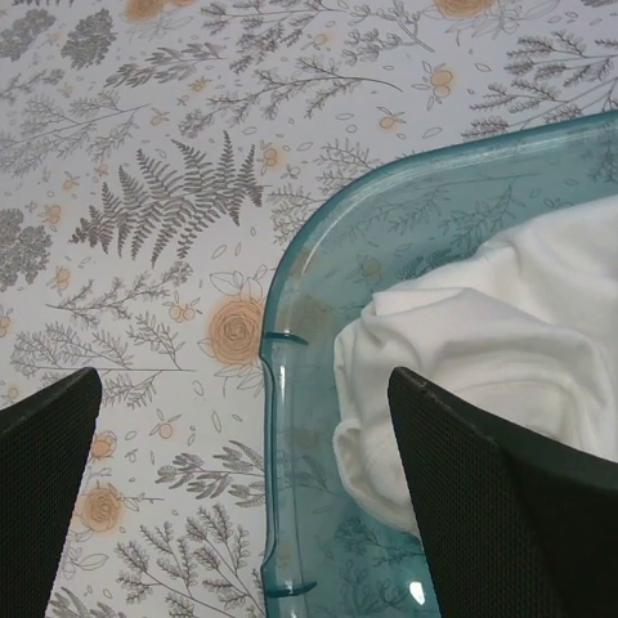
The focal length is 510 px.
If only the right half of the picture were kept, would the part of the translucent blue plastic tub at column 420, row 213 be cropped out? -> No.
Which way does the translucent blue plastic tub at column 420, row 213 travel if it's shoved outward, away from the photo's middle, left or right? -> Right.
